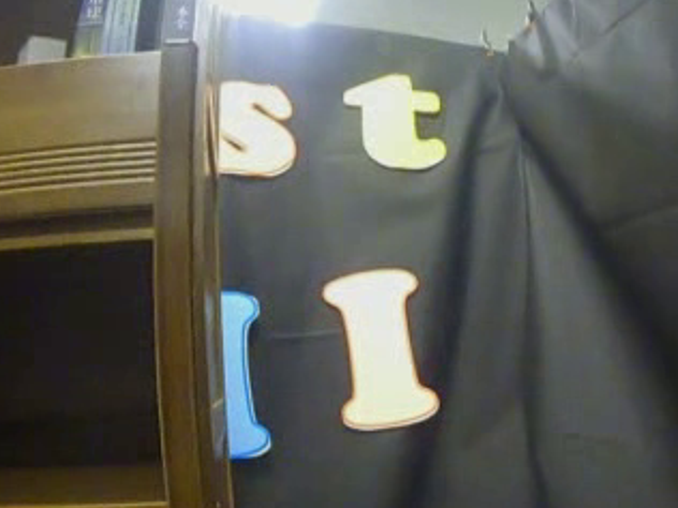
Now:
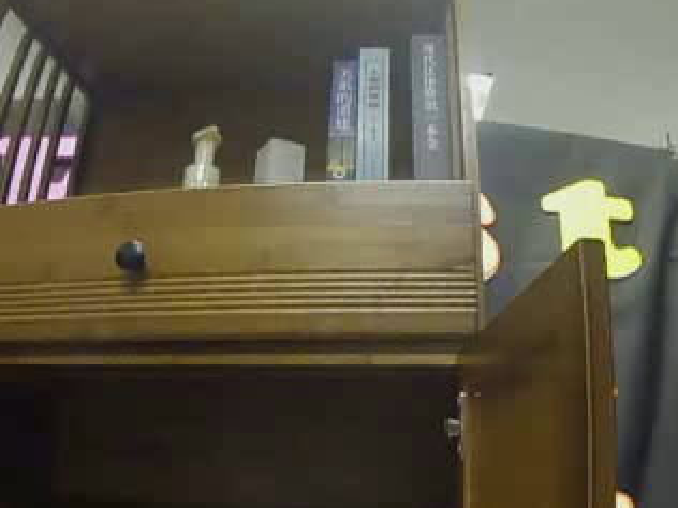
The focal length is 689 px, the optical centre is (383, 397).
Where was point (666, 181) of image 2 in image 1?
[478, 75]
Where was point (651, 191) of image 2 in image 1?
[461, 86]
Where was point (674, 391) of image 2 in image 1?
[479, 287]
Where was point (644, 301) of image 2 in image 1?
[449, 192]
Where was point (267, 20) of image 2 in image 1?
out of view
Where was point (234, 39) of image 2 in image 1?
out of view
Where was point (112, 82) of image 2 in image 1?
out of view
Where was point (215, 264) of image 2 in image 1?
out of view
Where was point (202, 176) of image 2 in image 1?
out of view
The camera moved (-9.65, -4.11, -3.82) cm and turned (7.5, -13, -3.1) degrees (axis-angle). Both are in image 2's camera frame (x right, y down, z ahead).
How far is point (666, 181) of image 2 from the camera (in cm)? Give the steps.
In image 1: (478, 75)
Lens distortion: too large to triangulate
Depth by eye ≈ 149.3 cm
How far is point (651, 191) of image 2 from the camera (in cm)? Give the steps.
In image 1: (461, 86)
Lens distortion: too large to triangulate
Depth by eye ≈ 148.0 cm
